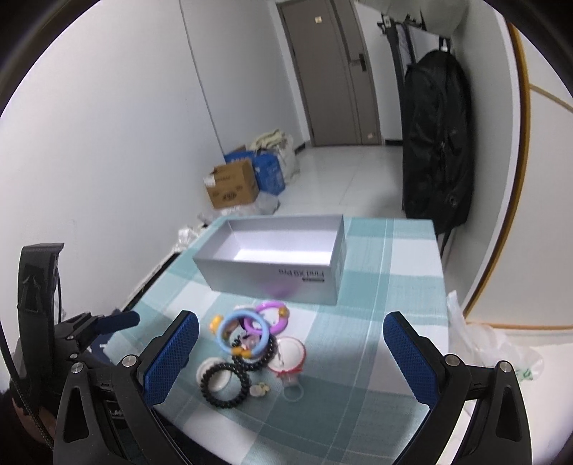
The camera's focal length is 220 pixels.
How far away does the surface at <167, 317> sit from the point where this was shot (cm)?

27.3 cm

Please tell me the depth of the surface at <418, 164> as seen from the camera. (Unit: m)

0.398 m

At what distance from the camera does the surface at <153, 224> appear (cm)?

97.3 cm

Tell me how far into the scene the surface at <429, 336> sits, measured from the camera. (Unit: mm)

176 mm

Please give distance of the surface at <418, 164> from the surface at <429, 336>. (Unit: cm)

37.5 cm

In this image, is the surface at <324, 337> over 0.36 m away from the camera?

no

